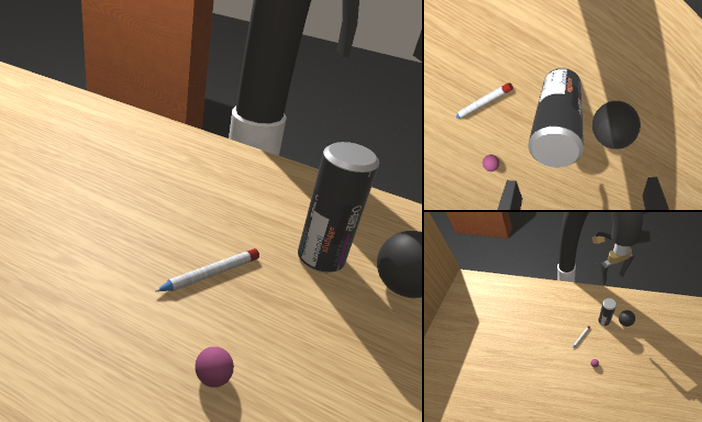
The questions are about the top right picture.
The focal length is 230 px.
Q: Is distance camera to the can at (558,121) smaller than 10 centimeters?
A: No
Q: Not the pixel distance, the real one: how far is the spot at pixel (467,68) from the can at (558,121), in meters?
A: 0.186 meters
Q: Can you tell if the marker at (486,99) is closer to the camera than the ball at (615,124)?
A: No
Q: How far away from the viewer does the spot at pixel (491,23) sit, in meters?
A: 0.285 meters
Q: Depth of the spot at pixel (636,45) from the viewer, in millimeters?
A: 291 millimeters
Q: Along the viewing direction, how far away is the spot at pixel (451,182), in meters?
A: 0.477 meters
